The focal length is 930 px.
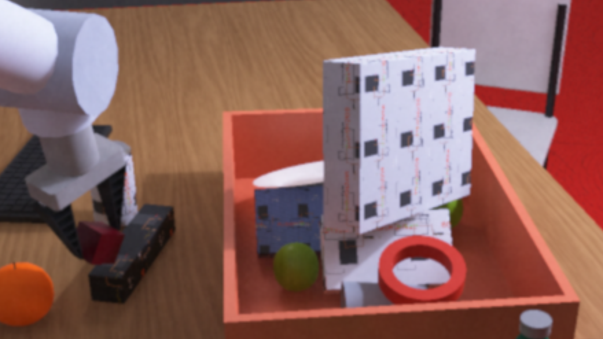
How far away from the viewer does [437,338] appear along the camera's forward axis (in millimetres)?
1042

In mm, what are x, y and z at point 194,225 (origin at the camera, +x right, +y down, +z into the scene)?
(-164, 87, 1451)

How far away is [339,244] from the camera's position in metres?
1.246

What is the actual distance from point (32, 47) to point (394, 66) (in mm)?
453

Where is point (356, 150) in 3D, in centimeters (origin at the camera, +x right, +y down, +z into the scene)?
(6.7, -2.3, 113.7)

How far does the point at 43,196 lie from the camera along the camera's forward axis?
107.0cm

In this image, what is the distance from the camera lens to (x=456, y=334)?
1041 mm

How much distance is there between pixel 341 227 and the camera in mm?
1172

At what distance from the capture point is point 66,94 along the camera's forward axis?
3.159 feet

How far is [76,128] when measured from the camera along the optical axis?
102.5cm

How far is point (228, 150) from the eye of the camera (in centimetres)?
141.3

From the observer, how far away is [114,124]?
181.3cm

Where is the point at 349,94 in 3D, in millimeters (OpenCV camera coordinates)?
(58, -91, 1130)
